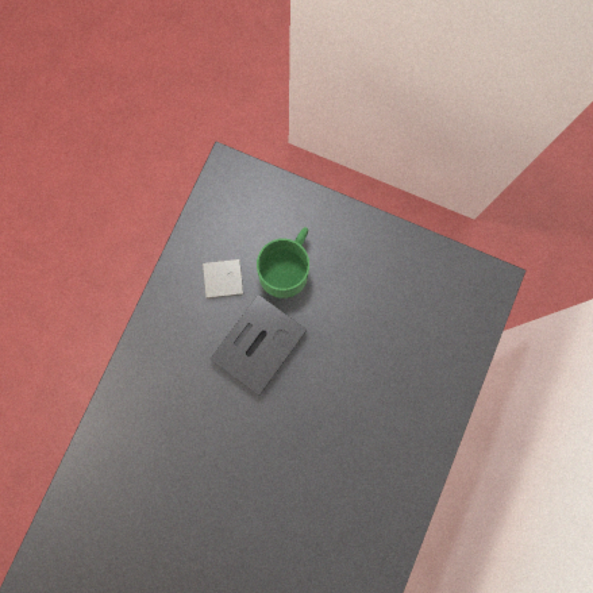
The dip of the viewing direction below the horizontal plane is 80°.
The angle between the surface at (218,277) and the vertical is 90°.
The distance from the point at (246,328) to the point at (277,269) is 0.116 metres.
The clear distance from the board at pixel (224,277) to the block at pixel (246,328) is 0.023 metres.
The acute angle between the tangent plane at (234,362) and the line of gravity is 90°.
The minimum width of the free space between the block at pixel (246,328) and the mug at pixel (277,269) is 0.015 metres.
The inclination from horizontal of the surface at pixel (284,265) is 0°.
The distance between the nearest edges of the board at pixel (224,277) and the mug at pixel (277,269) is 0.028 metres.
